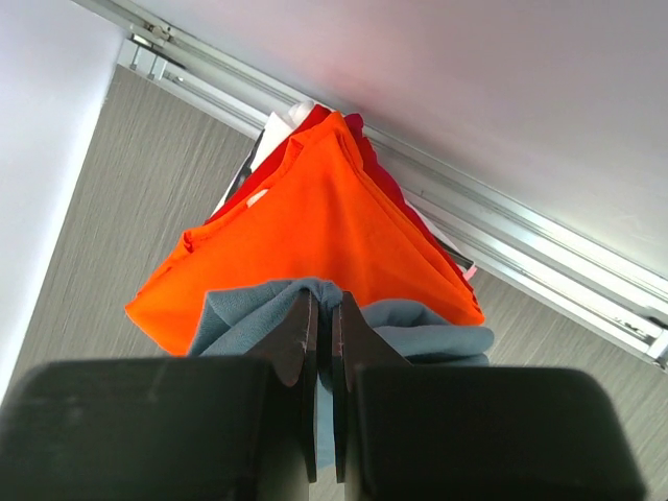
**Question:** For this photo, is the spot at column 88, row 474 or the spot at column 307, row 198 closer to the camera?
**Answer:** The spot at column 88, row 474.

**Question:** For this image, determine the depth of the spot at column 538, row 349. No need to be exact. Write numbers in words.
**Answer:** Three hundred sixty-eight millimetres.

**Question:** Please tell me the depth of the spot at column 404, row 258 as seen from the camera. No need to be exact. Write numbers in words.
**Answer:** Two hundred ninety-six millimetres.

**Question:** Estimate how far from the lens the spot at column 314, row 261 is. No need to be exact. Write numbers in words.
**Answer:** Three hundred thirteen millimetres.

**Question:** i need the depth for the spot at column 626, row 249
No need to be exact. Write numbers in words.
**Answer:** Three hundred twenty-one millimetres.

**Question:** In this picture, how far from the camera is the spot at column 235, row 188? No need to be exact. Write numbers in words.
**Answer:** Four hundred eleven millimetres.

